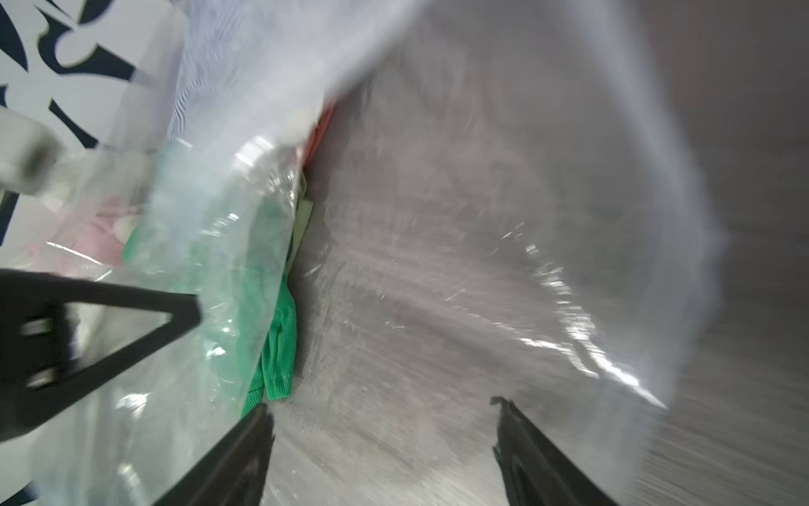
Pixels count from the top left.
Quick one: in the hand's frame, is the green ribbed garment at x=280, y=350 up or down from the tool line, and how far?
Down by 0.095 metres
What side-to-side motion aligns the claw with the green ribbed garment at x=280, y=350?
Left by 0.104 metres
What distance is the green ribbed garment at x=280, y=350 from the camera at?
Approximately 0.251 metres
